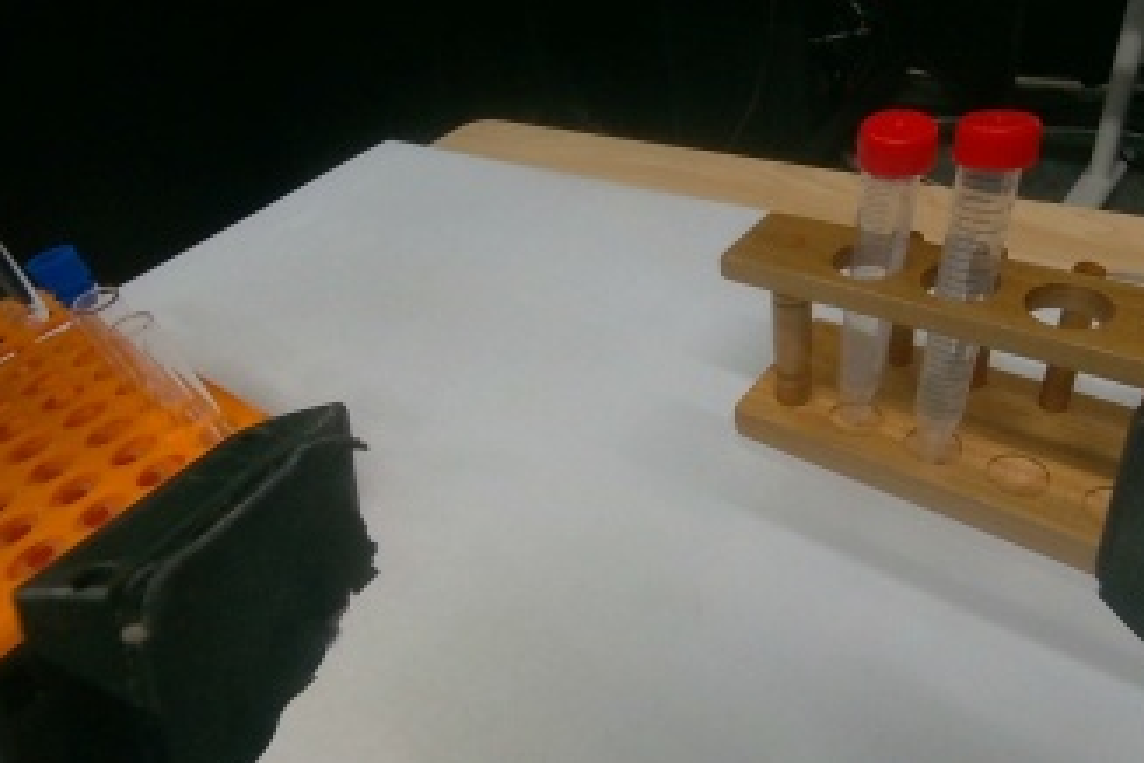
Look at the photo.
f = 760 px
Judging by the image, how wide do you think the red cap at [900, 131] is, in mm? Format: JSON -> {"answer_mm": 20}
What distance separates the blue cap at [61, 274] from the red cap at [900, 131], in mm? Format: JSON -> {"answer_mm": 286}
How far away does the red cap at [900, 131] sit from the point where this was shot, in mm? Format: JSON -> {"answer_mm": 205}
